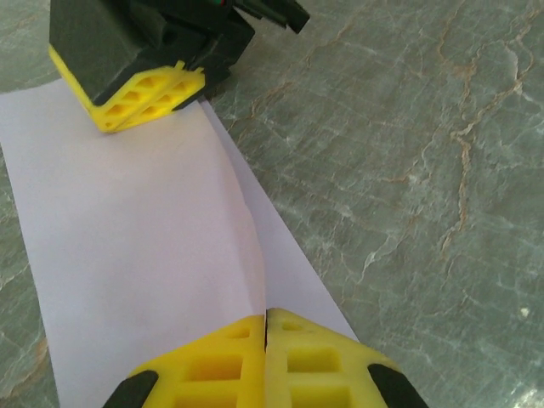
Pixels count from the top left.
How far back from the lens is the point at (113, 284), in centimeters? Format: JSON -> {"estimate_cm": 13.1}
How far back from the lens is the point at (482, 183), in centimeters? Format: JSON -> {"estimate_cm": 14.6}
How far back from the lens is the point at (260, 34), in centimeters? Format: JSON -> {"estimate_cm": 20.0}
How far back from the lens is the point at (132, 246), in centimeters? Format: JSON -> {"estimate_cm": 13.8}
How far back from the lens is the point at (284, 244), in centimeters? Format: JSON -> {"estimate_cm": 13.7}
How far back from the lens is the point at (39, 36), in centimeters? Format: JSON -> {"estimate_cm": 20.8}
